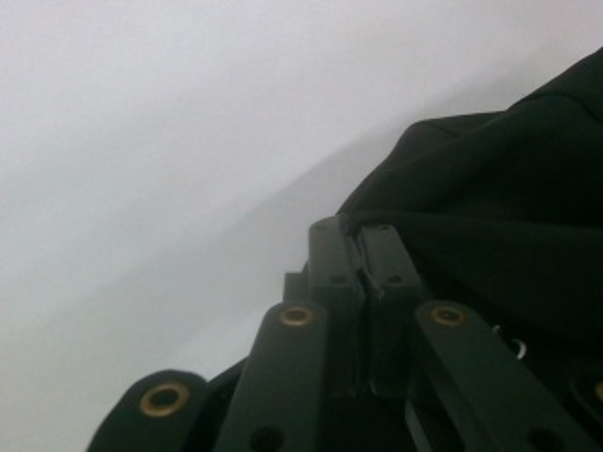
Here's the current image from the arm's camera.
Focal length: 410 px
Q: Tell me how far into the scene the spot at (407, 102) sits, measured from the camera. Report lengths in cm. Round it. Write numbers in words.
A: Twenty-two centimetres
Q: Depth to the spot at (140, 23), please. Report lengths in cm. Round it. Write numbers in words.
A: Twenty-two centimetres
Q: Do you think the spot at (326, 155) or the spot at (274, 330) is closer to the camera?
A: The spot at (274, 330)
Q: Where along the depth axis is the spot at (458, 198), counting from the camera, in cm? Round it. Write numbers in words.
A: Sixteen centimetres
